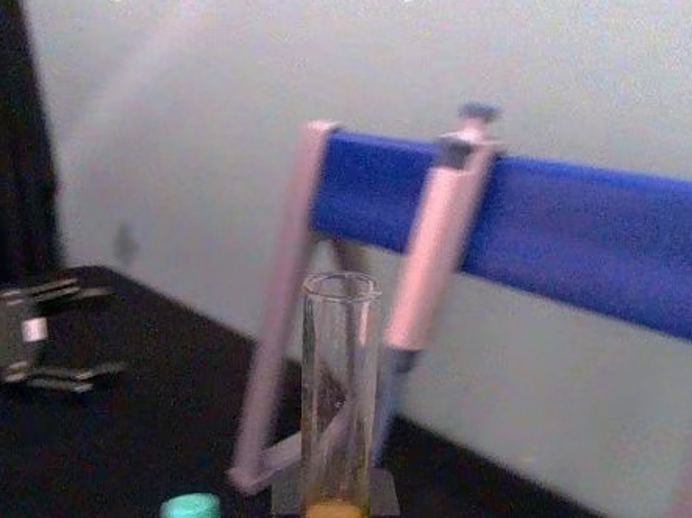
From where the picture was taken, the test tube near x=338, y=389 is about 125 mm away.
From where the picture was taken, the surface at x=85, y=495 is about 440 mm away.
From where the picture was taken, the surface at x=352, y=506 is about 134 mm away.
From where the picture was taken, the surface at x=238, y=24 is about 613 mm away.
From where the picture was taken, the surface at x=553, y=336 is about 461 mm away.
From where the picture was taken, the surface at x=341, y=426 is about 128 mm away.
